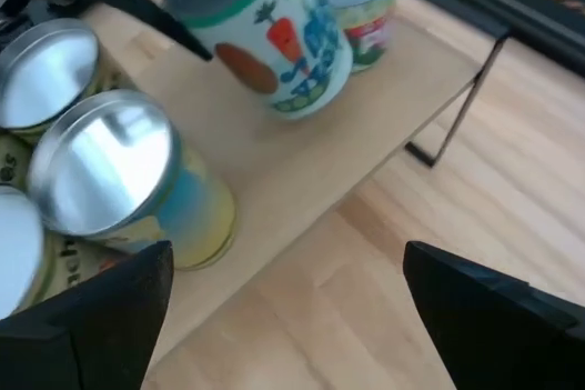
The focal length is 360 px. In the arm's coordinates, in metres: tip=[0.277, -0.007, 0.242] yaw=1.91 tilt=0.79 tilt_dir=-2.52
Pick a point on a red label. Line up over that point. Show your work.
Red label: at (365, 28)
Where the gripper would land: (343, 313)
Error right in the picture ≈ 0.037 m
Error up in the picture ≈ 0.150 m
Picture right, in the arm's axes = (cos(yaw), sin(yaw)) = (cos(1.91), sin(1.91)) = (-0.333, 0.943)
Picture up, in the arm's axes = (-sin(yaw), cos(yaw)) = (-0.943, -0.333)
Move = error right · picture right + error up · picture up = 0.037 · (-0.333, 0.943) + 0.150 · (-0.943, -0.333) = (-0.154, -0.015) m
New position = tip + move = (0.277, -0.007) + (-0.154, -0.015) = (0.123, -0.022) m
Distance to move = √((-0.154)² + (-0.015)²) = 0.155 m
Lined up before moving (within 0.02 m)? 0.155 ≥ 0.02, so no
